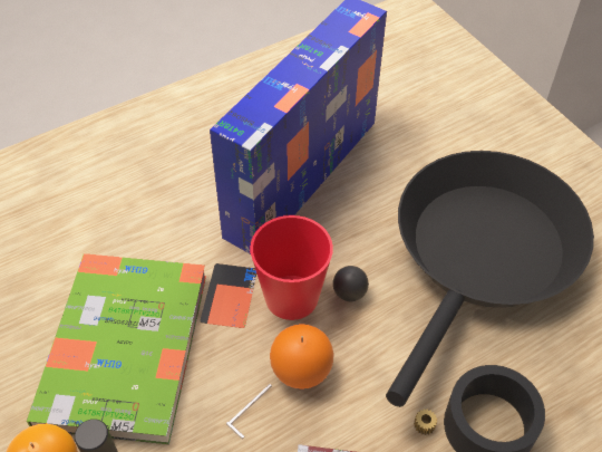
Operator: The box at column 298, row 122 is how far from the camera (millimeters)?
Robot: 920
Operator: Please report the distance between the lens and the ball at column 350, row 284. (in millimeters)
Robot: 934
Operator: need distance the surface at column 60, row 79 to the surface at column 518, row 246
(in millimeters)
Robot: 1765
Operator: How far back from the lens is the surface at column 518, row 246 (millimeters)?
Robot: 1013
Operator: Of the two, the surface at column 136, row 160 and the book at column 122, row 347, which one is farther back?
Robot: surface at column 136, row 160
